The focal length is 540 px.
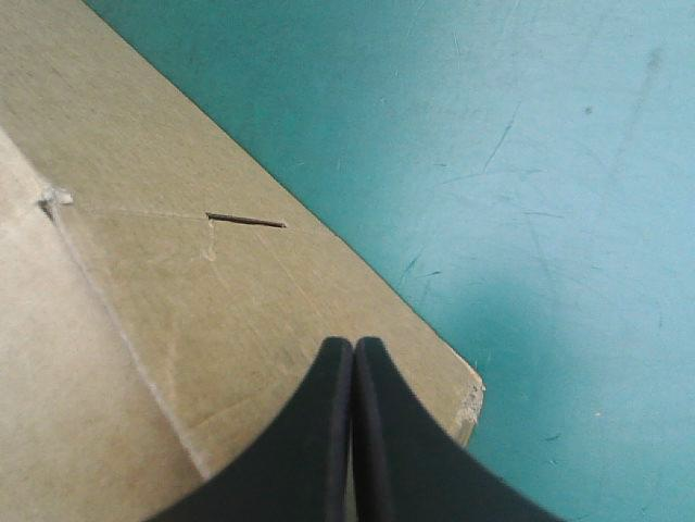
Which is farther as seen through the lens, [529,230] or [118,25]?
[118,25]

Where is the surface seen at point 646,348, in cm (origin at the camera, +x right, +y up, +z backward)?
(13.5, -5.1, -24.3)

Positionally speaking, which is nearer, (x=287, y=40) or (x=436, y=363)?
(x=436, y=363)

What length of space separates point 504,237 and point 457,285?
1.28 inches

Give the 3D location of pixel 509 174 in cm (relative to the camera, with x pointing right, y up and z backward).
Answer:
(8.1, 3.0, -26.5)

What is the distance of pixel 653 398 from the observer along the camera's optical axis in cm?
24.0

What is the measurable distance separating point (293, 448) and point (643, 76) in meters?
0.25

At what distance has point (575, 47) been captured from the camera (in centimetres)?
26.3

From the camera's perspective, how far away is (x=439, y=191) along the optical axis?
0.27 m

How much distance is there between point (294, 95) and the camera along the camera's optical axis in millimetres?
300

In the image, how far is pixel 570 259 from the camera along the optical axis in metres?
0.25

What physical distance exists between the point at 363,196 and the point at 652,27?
15.8 centimetres

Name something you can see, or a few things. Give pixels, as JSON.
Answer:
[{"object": "board", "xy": [164, 283]}]

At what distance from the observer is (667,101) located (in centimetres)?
25.1

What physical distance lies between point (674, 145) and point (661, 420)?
0.12m

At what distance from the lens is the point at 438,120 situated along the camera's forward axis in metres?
0.28

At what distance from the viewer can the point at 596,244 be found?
25.2 cm
